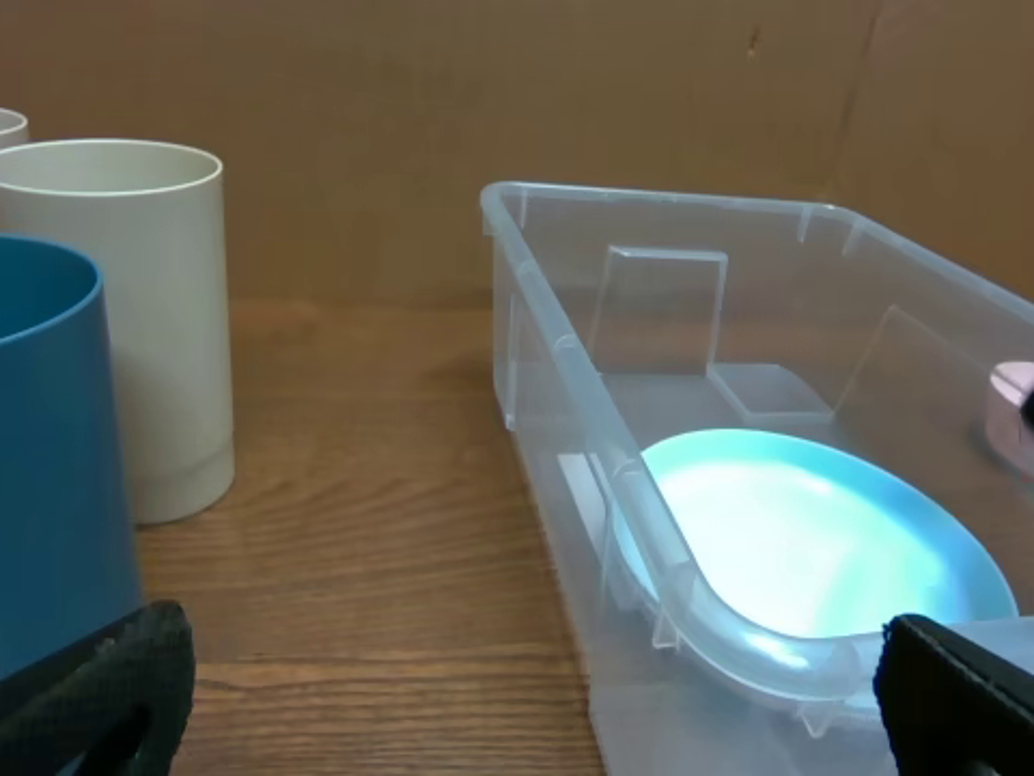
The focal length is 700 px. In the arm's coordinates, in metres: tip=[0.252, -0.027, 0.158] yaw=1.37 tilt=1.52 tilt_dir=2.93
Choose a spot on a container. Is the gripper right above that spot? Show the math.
Container: pixel (714, 210)
Going straight down, the gripper lands: below the picture
Error right in the picture ≈ 0.119 m
Error up in the picture ≈ 0.390 m
Picture right, in the arm's axes = (cos(yaw), sin(yaw)) = (cos(1.37), sin(1.37)) = (0.199, 0.980)
Picture up, in the arm's axes = (-sin(yaw), cos(yaw)) = (-0.980, 0.199)
Move = error right × picture right + error up × picture up = 0.119 × (0.199, 0.980) + 0.390 × (-0.980, 0.199) = (-0.359, 0.194) m
Goal = tip + move = (0.252, -0.027) + (-0.359, 0.194) = (-0.107, 0.167) m
Distance to move = √((-0.359)² + 0.194²) = 0.408 m
Lined up (within 0.02 m)? 0.408 ≥ 0.02, so no
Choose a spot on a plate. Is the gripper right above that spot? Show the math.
Plate: pixel (821, 537)
Going straight down, the gripper lands: below the picture
Error right in the picture ≈ 0.166 m
Error up in the picture ≈ 0.211 m
Picture right, in the arm's axes = (cos(yaw), sin(yaw)) = (cos(1.37), sin(1.37)) = (0.199, 0.980)
Picture up, in the arm's axes = (-sin(yaw), cos(yaw)) = (-0.980, 0.199)
Move = error right × picture right + error up × picture up = 0.166 × (0.199, 0.980) + 0.211 × (-0.980, 0.199) = (-0.174, 0.205) m
Goal = tip + move = (0.252, -0.027) + (-0.174, 0.205) = (0.078, 0.178) m
Distance to move = √((-0.174)² + 0.205²) = 0.269 m
Lined up (within 0.02 m)? 0.269 ≥ 0.02, so no
